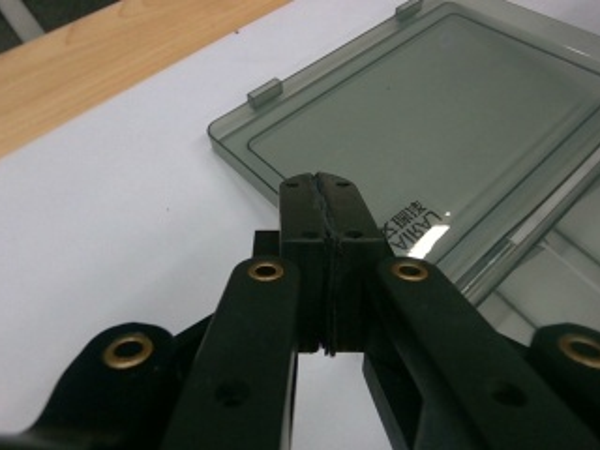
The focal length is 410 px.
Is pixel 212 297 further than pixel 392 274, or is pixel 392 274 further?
pixel 212 297

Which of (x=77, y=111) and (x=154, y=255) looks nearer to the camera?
(x=154, y=255)

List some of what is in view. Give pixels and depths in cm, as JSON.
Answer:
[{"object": "lid", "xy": [439, 122], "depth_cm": 22.2}]

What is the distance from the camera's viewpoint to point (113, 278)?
0.562 ft

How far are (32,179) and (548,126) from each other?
270 mm

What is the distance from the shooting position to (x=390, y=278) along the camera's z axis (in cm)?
7.7

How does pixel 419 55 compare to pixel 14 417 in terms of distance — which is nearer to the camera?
pixel 14 417

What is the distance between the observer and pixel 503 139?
0.220 m

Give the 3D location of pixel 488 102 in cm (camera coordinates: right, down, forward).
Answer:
(10.6, -6.9, 23.2)

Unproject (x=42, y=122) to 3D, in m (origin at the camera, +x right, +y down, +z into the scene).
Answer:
(-0.150, -0.059, 0.228)

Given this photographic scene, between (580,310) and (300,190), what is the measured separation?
0.479 ft

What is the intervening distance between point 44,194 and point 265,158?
4.22 inches

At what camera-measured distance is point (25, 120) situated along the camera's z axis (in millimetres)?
228

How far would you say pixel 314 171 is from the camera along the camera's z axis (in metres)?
0.202

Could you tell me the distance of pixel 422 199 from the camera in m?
0.199

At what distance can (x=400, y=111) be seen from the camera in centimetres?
22.4

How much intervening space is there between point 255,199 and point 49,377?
11.2 cm

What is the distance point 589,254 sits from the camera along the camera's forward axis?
19.1 centimetres
